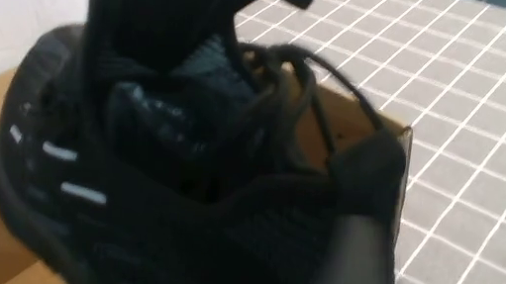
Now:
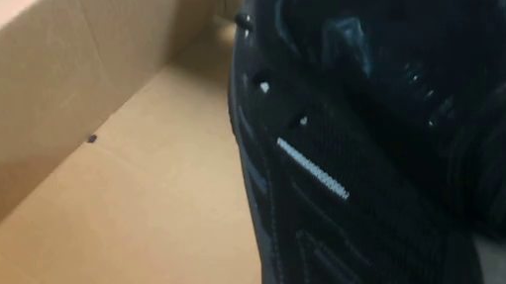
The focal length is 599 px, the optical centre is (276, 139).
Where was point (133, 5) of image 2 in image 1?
hidden
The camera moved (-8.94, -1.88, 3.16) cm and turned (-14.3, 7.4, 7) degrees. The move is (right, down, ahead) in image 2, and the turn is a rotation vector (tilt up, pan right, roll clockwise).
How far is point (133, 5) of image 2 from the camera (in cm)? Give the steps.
Same point in image 1: hidden, so can't triangulate
Estimated depth ≈ 42.4 cm
